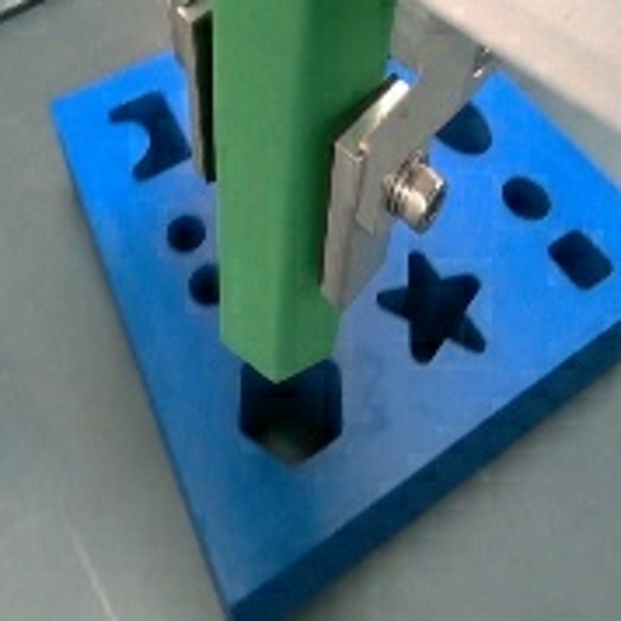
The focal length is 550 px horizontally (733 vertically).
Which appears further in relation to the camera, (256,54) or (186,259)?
(186,259)

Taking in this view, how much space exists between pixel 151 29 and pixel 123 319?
0.250m

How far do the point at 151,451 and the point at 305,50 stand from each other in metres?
0.185

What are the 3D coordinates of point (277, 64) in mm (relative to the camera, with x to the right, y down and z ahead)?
(-7, -36, 106)

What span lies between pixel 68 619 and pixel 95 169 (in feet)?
0.513

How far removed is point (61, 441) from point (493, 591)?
0.650ft

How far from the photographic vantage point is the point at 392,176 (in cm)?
11.5

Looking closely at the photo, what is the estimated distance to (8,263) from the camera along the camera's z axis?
0.971ft

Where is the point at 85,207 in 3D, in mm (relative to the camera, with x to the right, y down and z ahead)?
(-108, -37, 252)

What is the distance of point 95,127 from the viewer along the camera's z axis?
277 millimetres

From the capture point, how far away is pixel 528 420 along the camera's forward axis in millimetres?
251

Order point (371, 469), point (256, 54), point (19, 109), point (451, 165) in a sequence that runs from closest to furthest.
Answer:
point (256, 54) < point (371, 469) < point (451, 165) < point (19, 109)

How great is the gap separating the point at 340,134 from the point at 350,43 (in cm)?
1.6

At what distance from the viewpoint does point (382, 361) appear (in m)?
0.220

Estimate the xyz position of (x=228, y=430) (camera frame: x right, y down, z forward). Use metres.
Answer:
(-0.031, 0.034, 0.202)

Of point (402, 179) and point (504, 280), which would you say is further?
point (504, 280)

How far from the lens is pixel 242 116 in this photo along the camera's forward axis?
117mm

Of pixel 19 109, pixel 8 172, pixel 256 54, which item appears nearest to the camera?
pixel 256 54

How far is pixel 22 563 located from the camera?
0.221 metres

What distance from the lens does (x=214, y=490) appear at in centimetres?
19.1

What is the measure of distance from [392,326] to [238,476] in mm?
79

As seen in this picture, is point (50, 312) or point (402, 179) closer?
point (402, 179)

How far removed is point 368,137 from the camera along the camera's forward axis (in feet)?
0.372
